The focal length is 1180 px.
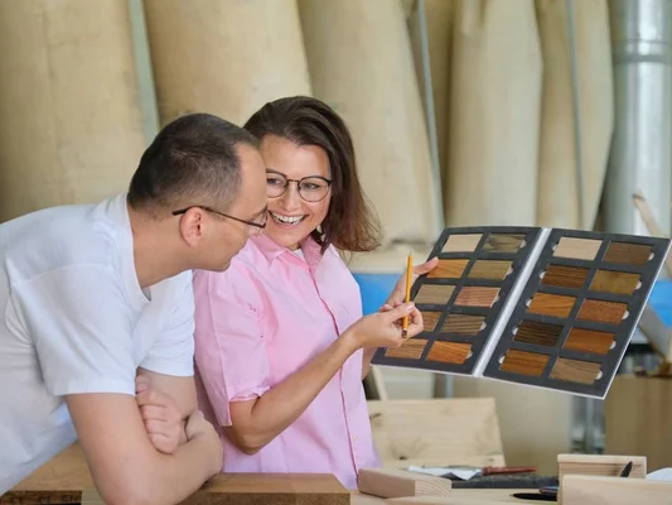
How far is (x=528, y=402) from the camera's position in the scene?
188 inches

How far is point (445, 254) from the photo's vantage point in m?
2.69

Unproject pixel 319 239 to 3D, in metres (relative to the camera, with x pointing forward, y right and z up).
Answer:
(2.63, -0.04, 0.03)

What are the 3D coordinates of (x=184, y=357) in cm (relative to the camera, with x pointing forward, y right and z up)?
(207, -26, -18)

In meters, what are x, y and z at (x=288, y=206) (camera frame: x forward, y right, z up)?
(2.43, -0.10, 0.09)

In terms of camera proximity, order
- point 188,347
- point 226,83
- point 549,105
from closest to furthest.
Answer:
1. point 188,347
2. point 226,83
3. point 549,105

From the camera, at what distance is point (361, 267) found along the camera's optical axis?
4.41 m

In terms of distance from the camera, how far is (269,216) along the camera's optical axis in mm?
2464

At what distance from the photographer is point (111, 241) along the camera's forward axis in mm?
1798

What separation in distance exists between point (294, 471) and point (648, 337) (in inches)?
94.6

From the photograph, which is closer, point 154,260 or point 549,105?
point 154,260

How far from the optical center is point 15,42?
3756 mm

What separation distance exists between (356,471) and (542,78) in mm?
2903

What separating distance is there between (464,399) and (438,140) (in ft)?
3.89

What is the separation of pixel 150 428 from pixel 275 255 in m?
0.71

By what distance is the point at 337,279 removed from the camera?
2.61 m

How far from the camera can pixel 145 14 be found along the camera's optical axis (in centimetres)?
409

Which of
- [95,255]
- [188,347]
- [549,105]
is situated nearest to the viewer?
[95,255]

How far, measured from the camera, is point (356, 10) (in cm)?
443

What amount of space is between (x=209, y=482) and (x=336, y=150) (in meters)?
0.85

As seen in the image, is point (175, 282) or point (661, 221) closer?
point (175, 282)

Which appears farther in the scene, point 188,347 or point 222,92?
point 222,92

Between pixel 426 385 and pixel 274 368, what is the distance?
2.31 m
